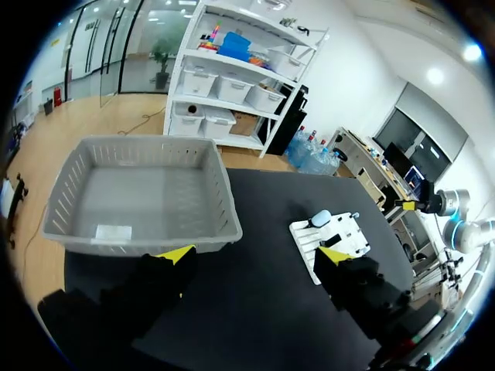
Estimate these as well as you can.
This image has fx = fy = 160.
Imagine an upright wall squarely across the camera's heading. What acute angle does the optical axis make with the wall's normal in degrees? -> 40°.
